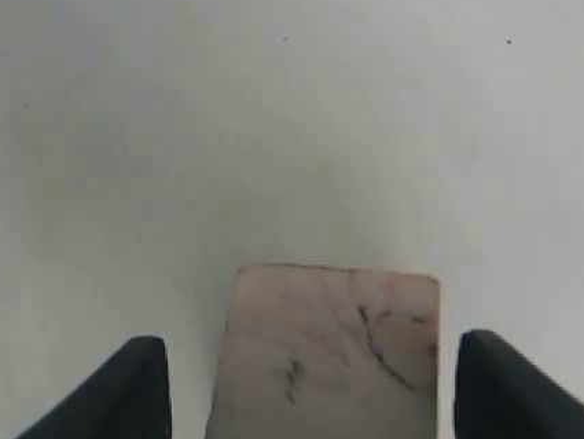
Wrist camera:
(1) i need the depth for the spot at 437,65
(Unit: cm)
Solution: approximately 21.5 centimeters
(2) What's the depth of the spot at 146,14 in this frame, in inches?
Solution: approximately 9.3 inches
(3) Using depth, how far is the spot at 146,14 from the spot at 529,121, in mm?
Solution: approximately 134 millimeters
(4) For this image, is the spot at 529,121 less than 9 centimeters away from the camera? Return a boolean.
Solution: false
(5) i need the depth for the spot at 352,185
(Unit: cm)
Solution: approximately 19.6 centimeters
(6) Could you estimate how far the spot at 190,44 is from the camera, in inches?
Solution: approximately 9.0 inches
